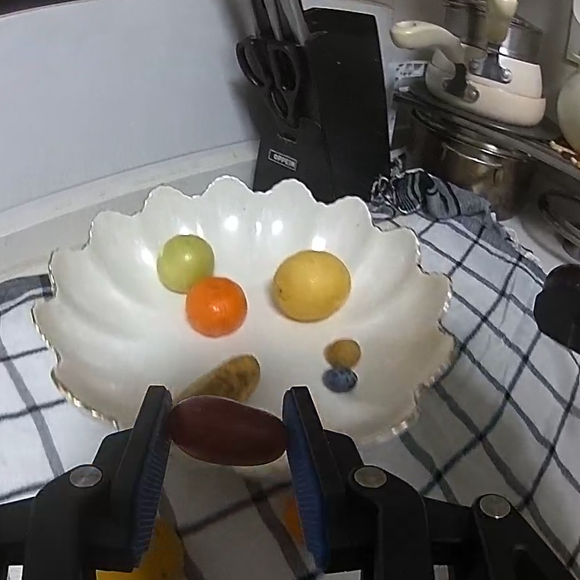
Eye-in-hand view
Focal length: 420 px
In the real world, how wide is the yellow lemon? A rough figure will do. Use a full sentence. -> The width across the yellow lemon works out to 0.06 m.
Can you estimate how far the dark red oblong fruit at pixel (227, 432) is from the white scalloped bowl at pixel (109, 320)? A rough figure will do. Use a full sentence. -> From the white scalloped bowl to the dark red oblong fruit at pixel (227, 432) it is 0.23 m.
Give the 3D distance separating the yellow lemon at pixel (311, 285) and the green fruit at pixel (185, 262). A rough figure will do. Use a full sentence. -> A string stretched from the yellow lemon to the green fruit at pixel (185, 262) would measure 0.10 m.
Of the yellow lemon and the spotted banana, which lies nearer to the camera? Use a full sentence. -> Looking at the yellow lemon and the spotted banana, what sits nearer the lens is the spotted banana.
Tell me which of the green fruit at pixel (185, 262) and the dark red oblong fruit at pixel (227, 432) is more distant from the lens. Use a full sentence. -> Comparing how far the green fruit at pixel (185, 262) and the dark red oblong fruit at pixel (227, 432) are from the camera, the farther is the green fruit.
